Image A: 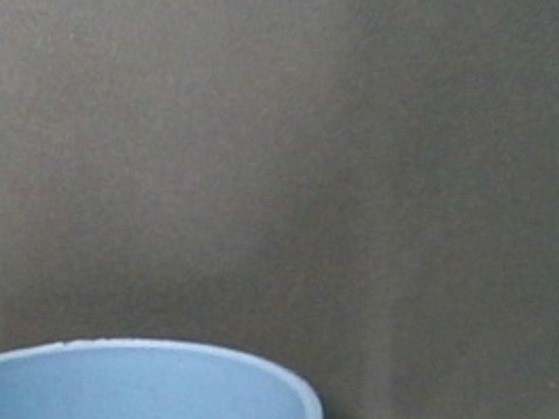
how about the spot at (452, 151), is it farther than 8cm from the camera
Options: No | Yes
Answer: Yes
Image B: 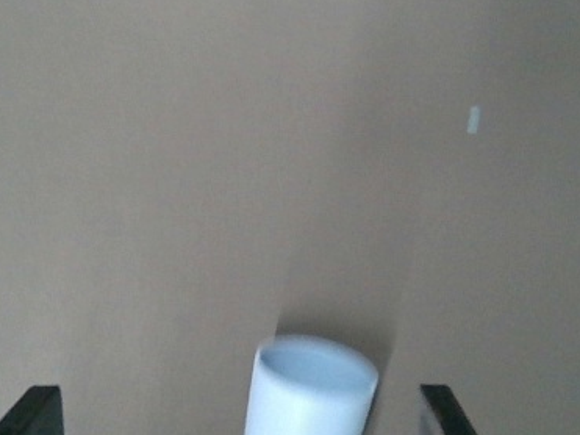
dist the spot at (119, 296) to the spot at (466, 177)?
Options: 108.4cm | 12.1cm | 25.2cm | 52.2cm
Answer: 25.2cm
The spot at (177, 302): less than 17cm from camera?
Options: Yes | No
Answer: No
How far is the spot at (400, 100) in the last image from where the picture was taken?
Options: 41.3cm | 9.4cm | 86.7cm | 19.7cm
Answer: 41.3cm
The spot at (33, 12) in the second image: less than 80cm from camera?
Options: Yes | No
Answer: Yes
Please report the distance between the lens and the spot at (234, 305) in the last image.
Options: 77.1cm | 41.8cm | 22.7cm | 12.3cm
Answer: 41.8cm
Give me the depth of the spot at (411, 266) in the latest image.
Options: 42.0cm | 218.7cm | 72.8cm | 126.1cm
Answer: 42.0cm
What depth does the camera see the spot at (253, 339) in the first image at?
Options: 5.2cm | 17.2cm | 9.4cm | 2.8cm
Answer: 17.2cm
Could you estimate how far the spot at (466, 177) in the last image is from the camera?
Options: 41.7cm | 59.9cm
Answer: 41.7cm
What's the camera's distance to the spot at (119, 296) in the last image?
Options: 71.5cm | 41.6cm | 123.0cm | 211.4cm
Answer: 41.6cm
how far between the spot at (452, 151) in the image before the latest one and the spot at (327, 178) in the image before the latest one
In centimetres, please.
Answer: 2.6cm
